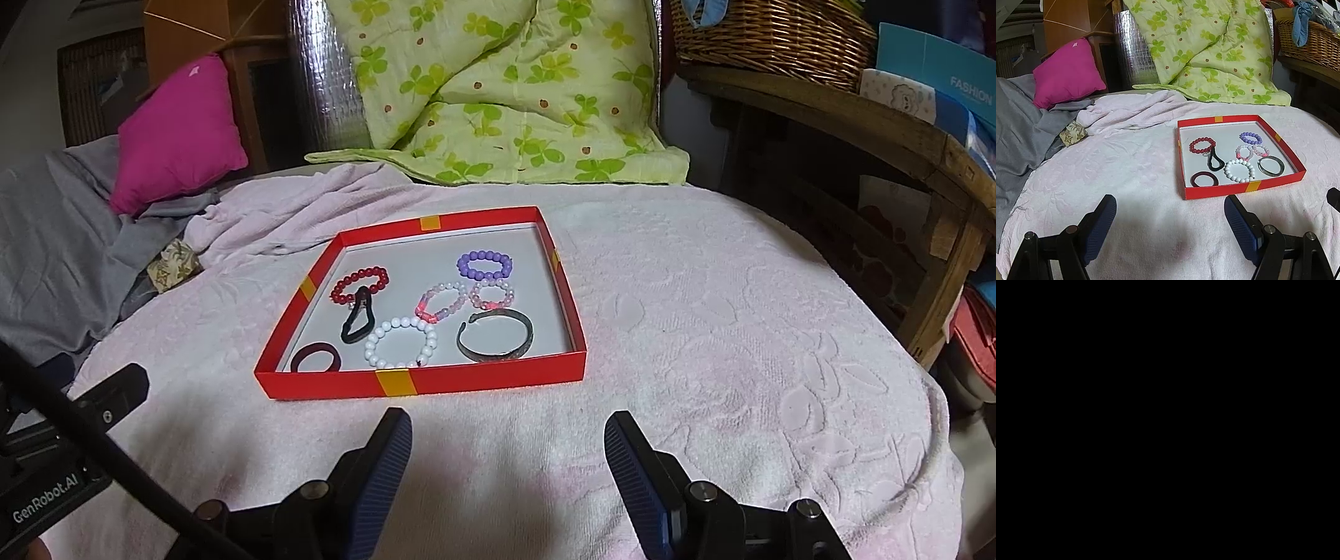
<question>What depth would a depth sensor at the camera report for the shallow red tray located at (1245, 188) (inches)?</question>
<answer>Around 9.9 in</answer>
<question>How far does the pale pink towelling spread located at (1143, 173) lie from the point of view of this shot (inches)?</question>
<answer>Around 13.6 in</answer>
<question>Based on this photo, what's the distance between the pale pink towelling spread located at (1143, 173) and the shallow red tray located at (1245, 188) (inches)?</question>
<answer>Around 8.4 in</answer>
